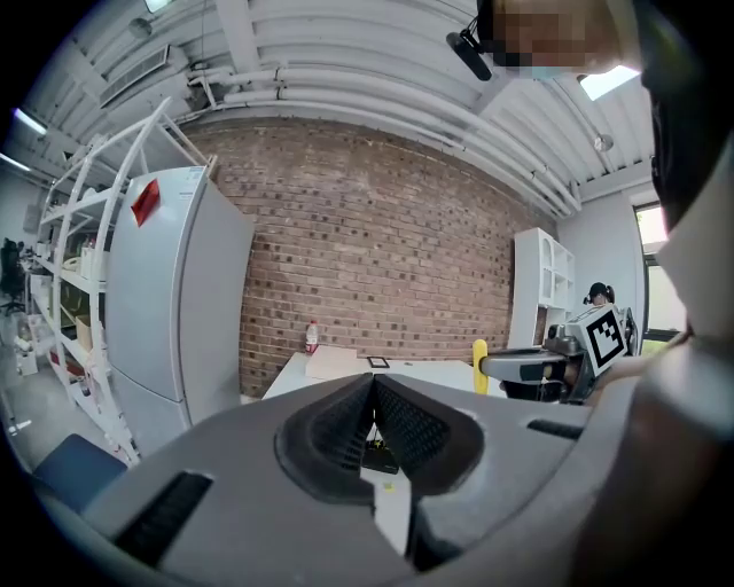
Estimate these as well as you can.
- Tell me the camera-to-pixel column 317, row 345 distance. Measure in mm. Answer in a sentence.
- That's 1042 millimeters.
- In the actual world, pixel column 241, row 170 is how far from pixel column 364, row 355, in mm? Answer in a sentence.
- I'd say 1626 millimeters.
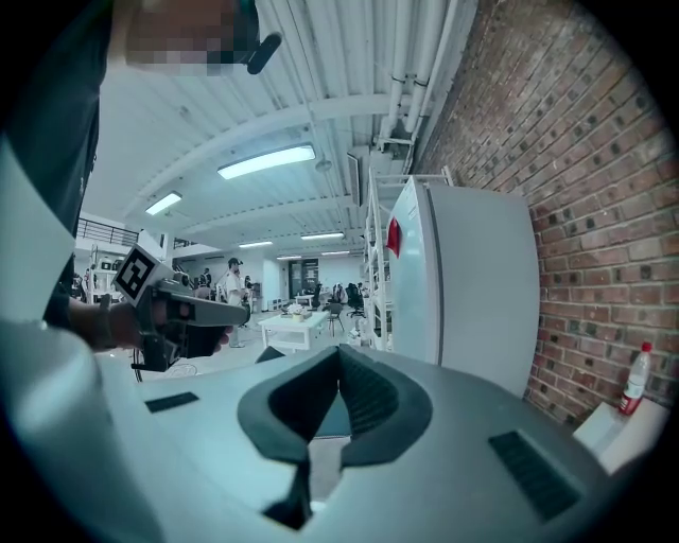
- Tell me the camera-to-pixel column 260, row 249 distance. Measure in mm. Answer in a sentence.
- That's 4539 millimeters.
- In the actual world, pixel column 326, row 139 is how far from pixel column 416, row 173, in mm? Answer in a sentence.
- I'd say 1207 millimeters.
